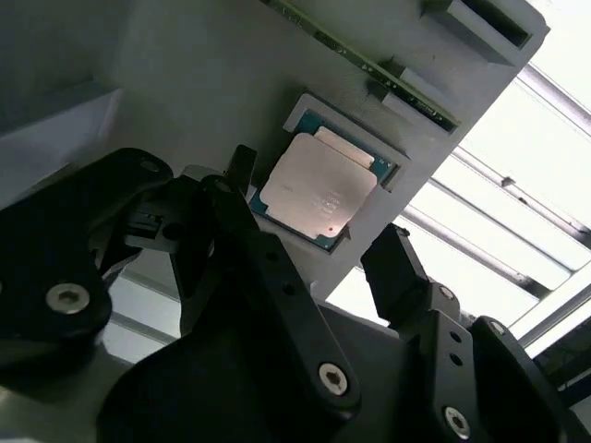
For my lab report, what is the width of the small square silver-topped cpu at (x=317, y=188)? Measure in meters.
Just about 0.043 meters.
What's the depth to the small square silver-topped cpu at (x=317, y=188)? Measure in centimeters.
About 16.4 centimeters from the camera.
